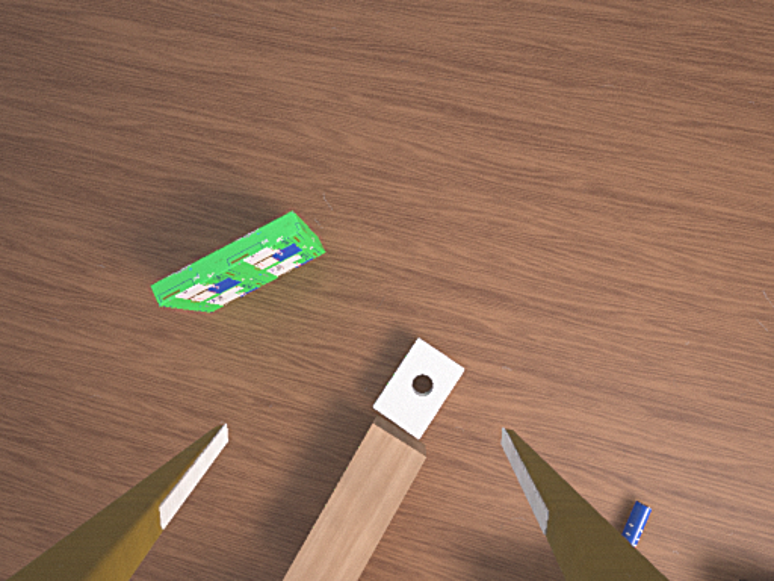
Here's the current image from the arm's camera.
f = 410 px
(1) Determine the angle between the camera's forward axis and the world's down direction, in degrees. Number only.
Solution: 8
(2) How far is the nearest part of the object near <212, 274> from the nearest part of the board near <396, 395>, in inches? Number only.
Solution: 4.2
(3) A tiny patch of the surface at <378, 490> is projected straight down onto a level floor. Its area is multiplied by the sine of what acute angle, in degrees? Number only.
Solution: 90
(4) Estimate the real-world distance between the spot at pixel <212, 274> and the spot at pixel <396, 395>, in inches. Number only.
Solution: 6.3
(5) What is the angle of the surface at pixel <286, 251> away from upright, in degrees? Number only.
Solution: 0
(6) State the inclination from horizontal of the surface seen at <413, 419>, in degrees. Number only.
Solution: 0
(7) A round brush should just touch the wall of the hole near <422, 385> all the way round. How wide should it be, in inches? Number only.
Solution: 0.7
